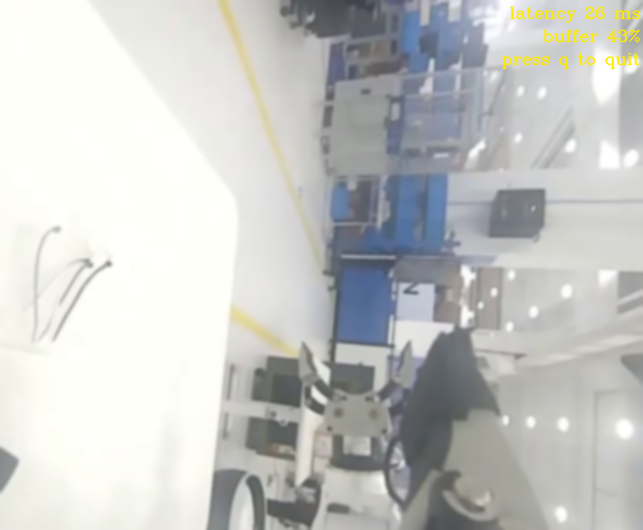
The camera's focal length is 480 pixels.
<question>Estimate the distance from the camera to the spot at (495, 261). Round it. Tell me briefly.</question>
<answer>Roughly 21 feet.</answer>
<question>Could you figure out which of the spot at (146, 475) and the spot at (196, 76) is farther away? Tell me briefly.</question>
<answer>The spot at (196, 76), by depth.</answer>
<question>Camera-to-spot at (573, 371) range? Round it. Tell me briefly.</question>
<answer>It's roughly 23 feet from the lens.</answer>
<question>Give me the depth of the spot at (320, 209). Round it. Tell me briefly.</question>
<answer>Estimated at 19 feet.</answer>
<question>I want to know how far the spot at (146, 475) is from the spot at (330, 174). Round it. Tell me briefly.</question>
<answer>They're about 19 feet apart.</answer>
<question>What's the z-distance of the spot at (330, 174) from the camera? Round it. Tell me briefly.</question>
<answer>It's roughly 20 feet from the lens.</answer>
